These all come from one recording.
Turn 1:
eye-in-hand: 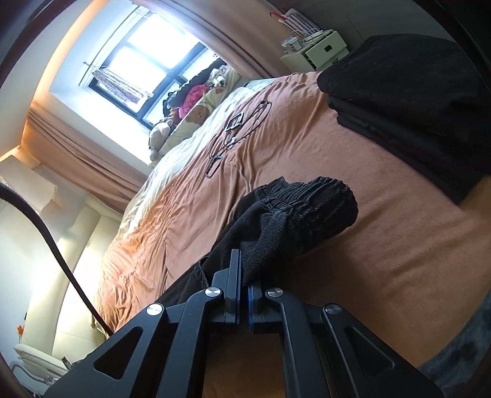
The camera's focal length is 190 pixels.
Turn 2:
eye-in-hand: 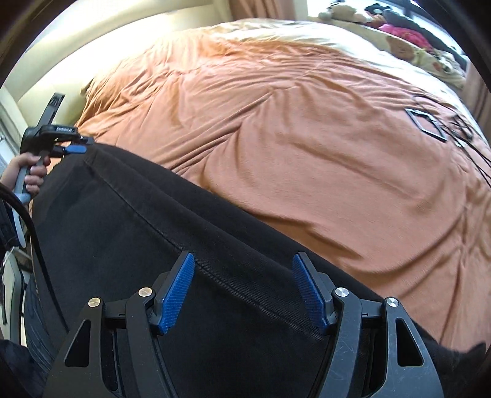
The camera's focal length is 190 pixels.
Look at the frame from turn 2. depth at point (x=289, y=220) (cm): 18
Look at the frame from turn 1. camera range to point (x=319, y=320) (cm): 7
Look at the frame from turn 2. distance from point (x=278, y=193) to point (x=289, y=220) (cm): 3
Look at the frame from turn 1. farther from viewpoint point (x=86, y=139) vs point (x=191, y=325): point (x=86, y=139)
